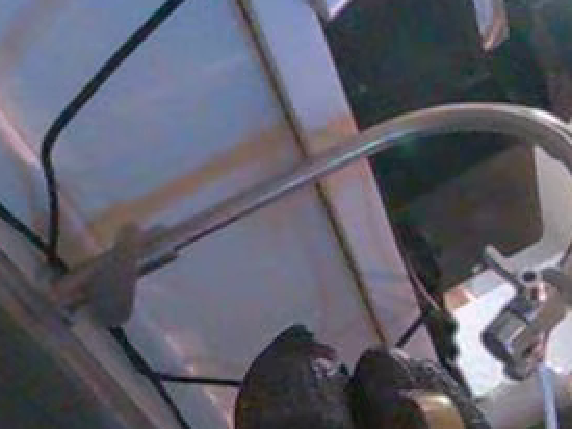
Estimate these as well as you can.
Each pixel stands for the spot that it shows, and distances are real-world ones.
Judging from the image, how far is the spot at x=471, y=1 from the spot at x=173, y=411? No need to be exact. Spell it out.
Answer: sixteen inches
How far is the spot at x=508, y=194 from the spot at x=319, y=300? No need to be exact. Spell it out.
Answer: seven inches
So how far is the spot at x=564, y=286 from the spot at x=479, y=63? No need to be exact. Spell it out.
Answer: eleven inches
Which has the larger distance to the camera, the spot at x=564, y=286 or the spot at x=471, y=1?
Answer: the spot at x=471, y=1
